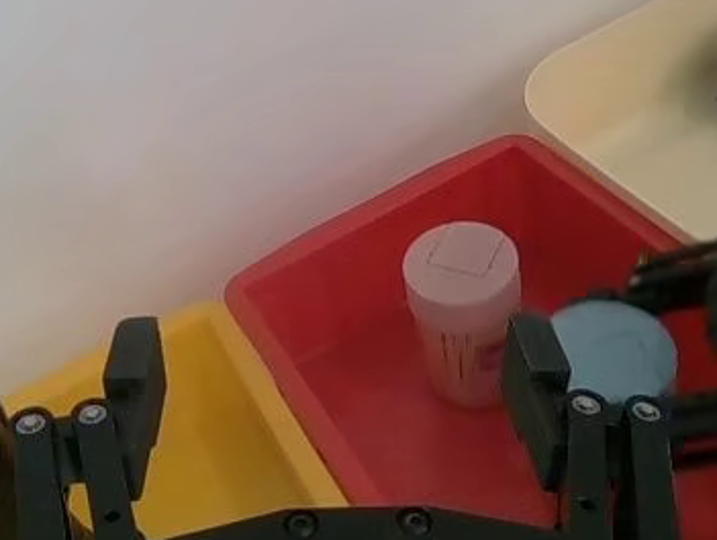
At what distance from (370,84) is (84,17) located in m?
0.158

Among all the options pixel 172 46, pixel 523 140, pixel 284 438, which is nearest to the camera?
pixel 284 438

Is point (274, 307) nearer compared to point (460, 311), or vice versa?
point (460, 311)

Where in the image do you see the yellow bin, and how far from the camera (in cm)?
(207,451), 40.4 cm

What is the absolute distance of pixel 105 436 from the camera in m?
0.139

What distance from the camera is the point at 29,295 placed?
39.9cm

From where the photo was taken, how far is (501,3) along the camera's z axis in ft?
1.487

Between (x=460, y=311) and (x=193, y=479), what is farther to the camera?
(x=193, y=479)

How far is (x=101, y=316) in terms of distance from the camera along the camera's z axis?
1.400ft

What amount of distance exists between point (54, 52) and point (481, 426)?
261 mm

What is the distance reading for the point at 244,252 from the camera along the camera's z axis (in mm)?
454

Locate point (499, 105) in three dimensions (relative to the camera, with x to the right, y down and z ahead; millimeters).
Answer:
(85, -100, 493)

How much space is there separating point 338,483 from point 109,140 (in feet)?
0.641

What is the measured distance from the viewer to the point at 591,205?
38.8cm

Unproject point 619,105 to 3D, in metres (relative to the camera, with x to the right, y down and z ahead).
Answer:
(0.162, -0.102, 0.506)

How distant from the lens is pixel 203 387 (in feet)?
1.290

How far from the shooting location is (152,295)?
17.21 inches

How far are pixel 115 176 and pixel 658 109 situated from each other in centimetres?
34.2
